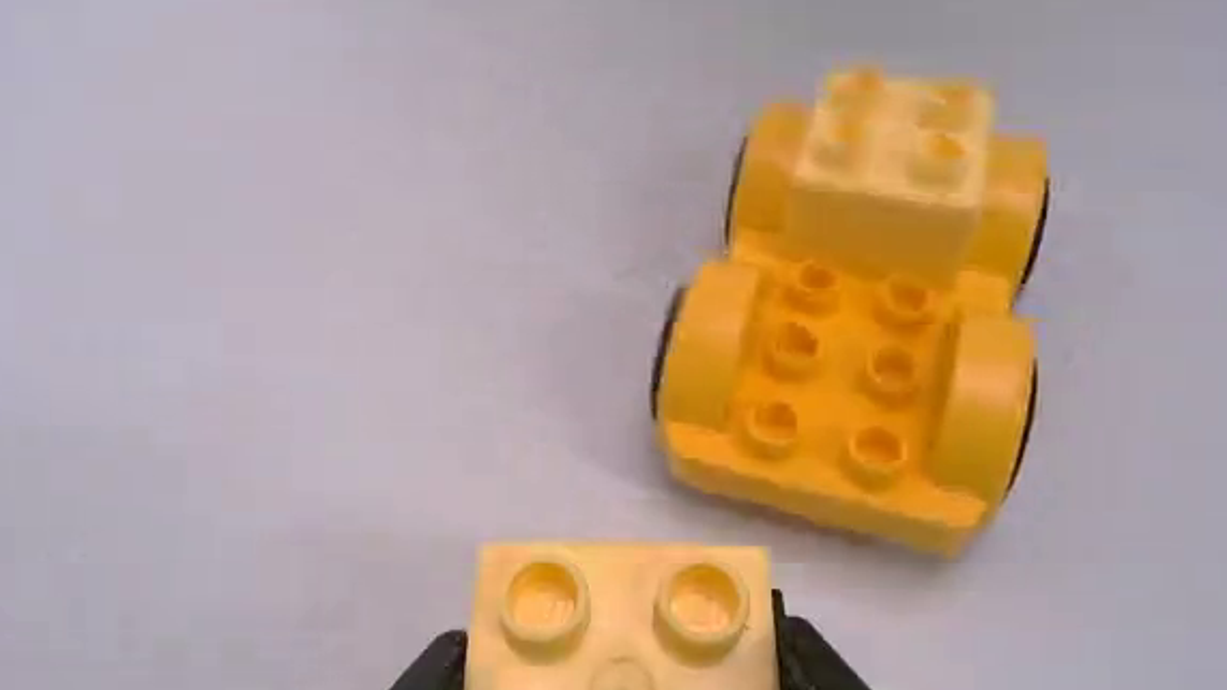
The yellow car measures 5 centimetres across.
Measured from the camera, the yellow car is 14 centimetres away.
